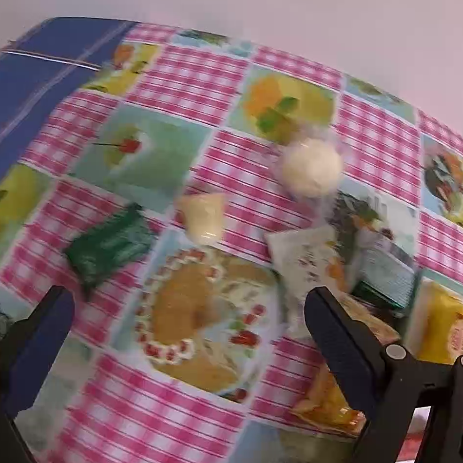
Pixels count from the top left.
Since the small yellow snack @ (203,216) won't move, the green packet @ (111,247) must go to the right in the image to meet it.
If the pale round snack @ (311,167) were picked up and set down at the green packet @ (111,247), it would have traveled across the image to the left.
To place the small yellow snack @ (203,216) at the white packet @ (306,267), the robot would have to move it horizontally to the right in the image.
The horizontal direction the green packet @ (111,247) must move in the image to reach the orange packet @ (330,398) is right.
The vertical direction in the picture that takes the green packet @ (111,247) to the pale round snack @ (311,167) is up.
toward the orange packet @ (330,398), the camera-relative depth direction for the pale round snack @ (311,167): closer
